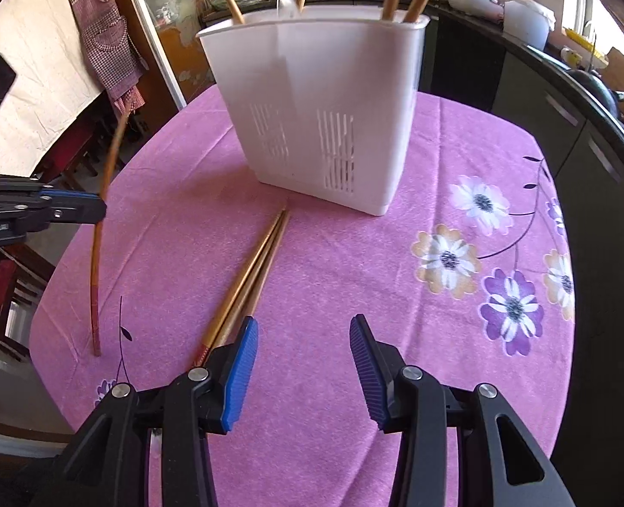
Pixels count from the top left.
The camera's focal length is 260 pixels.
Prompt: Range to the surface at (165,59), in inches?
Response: 31.7 inches.

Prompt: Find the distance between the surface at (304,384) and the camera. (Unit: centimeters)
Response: 15.8 centimeters.

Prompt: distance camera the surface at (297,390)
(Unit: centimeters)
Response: 15.7 centimeters.

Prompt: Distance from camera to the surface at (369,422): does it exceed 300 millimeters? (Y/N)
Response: N.

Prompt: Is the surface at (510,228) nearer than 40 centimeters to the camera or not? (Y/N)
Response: Y.

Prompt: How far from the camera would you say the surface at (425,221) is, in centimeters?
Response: 21.1 centimeters.

